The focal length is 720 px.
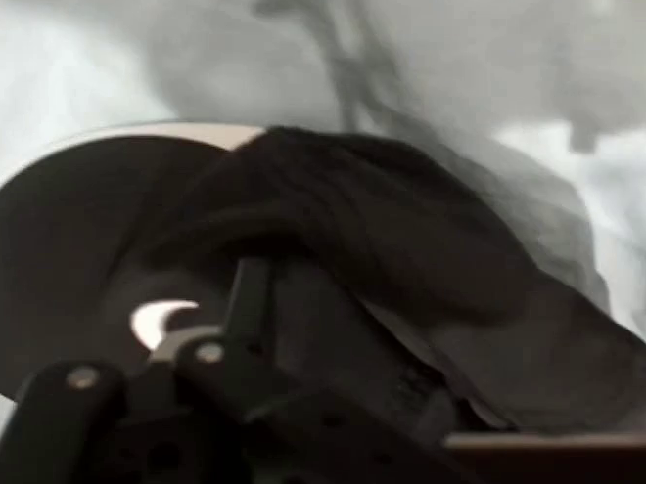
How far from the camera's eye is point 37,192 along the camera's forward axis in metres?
0.230

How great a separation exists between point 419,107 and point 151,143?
8.5 centimetres

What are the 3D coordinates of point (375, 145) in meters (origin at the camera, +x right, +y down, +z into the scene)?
(0.017, -0.031, 0.229)

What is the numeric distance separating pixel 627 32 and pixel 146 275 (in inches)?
6.53

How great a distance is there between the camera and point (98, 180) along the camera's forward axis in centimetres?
22.7

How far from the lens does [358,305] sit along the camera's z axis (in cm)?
22.0

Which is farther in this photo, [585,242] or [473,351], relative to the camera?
[585,242]

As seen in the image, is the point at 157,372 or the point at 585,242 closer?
the point at 157,372

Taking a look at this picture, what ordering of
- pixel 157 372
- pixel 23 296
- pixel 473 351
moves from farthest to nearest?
pixel 23 296
pixel 473 351
pixel 157 372

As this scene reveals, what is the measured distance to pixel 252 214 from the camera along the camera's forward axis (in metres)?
0.213

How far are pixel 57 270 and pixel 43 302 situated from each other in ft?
0.041

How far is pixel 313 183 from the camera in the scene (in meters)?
0.217

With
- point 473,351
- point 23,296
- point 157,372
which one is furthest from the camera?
point 23,296

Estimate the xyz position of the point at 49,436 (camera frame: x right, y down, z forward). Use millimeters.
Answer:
(-36, 26, 98)

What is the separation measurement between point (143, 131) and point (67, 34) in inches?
1.56

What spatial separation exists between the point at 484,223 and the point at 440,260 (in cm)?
2.3

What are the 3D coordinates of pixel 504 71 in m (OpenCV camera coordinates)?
(0.057, -0.053, 0.222)

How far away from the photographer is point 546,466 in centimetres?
9.4

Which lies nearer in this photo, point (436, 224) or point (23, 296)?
point (436, 224)

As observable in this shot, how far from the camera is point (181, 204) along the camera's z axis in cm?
22.1

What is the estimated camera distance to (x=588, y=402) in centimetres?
21.9

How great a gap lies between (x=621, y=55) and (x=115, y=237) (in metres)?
0.168

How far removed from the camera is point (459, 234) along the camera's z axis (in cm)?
21.6
